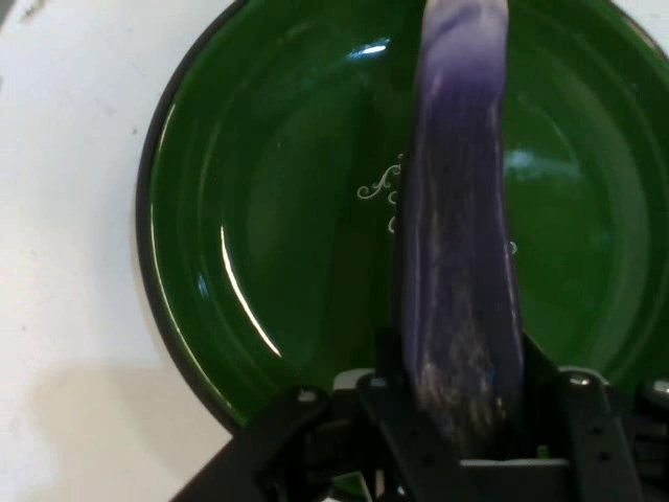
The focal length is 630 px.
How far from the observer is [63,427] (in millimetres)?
243

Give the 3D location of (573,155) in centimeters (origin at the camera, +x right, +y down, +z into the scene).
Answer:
(10.2, -4.1, 27.4)

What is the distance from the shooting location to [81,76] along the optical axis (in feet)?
0.89

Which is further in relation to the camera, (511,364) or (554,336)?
(554,336)

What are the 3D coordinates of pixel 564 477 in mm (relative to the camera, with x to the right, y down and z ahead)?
(38, 38, 106)

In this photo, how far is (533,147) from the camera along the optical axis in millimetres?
274

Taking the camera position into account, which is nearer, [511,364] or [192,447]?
[511,364]

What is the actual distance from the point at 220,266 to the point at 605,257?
159mm

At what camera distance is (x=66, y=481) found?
239 mm

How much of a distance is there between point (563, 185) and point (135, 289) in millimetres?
183

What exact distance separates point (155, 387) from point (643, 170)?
0.710 feet

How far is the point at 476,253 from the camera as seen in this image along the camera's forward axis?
0.536 feet

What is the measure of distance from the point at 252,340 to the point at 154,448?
0.06 meters

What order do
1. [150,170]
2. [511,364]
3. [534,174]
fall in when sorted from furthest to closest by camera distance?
[534,174], [150,170], [511,364]

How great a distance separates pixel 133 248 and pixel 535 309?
16.6 centimetres

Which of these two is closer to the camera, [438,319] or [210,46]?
[438,319]

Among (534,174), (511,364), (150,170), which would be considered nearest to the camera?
(511,364)

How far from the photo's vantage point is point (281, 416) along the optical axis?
0.412 feet

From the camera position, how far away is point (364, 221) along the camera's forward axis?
0.26 meters

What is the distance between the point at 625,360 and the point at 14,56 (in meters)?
0.28

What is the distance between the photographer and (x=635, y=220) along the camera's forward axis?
26.4 cm

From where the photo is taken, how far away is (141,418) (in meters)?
0.24

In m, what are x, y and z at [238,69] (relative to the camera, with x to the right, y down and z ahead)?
(-0.039, -0.073, 0.255)
